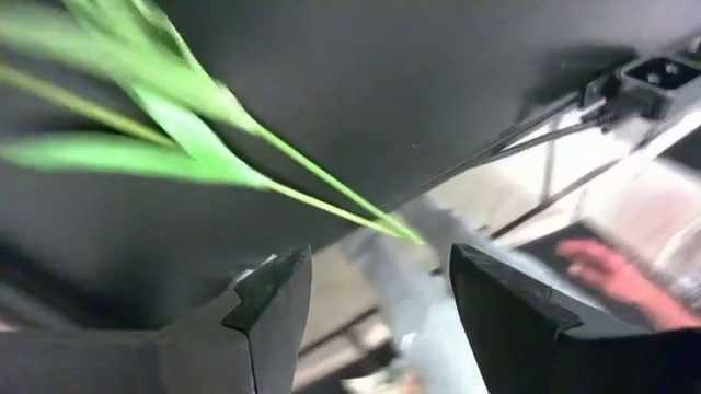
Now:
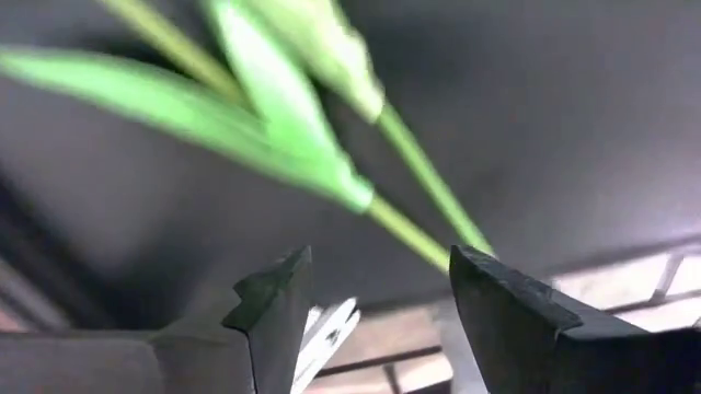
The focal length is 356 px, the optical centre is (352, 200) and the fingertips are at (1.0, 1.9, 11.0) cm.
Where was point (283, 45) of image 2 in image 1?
[179, 103]
